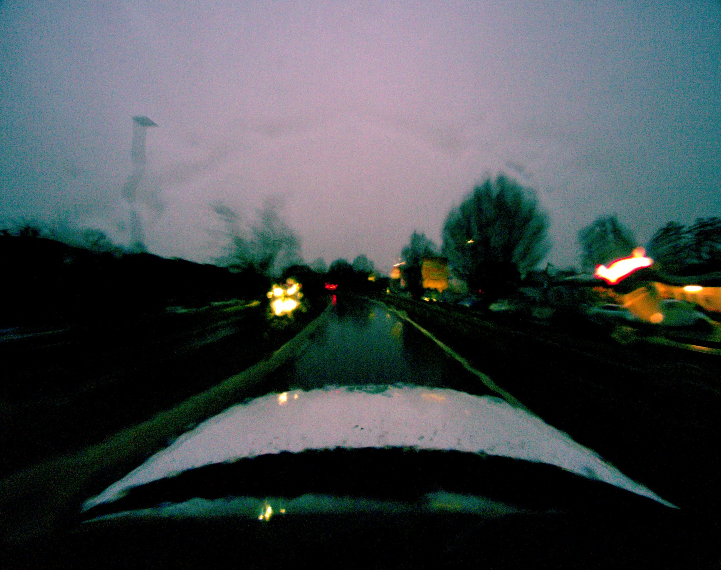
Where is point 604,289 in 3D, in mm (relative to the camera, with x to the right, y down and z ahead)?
(34003, 799, 38440)

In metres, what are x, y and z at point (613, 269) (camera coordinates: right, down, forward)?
(33.51, -1.87, 36.46)

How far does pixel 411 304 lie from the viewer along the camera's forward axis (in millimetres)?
15302

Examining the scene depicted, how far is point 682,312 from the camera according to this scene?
802 inches

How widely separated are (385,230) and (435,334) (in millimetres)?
14912

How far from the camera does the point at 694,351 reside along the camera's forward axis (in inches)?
462

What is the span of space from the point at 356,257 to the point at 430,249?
25.6 meters

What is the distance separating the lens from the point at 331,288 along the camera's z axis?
44464 millimetres

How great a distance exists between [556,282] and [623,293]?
11336 millimetres

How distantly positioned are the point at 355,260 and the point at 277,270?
4197 cm

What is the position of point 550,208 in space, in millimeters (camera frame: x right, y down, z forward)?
(8121, -3263, 11880)

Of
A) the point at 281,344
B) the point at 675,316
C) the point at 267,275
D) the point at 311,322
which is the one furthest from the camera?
the point at 675,316

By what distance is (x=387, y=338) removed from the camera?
2213 cm

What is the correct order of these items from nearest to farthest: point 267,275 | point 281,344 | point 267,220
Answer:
1. point 281,344
2. point 267,220
3. point 267,275

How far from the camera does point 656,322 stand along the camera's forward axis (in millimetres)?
21098

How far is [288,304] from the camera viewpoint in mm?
7762

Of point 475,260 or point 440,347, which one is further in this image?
point 475,260

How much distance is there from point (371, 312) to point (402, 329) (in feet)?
36.1

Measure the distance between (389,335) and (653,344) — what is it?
15.2 meters

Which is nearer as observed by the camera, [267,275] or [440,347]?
[440,347]

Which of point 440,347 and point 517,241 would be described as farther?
point 517,241

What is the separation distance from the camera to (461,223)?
44.7 ft

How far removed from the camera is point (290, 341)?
672 centimetres
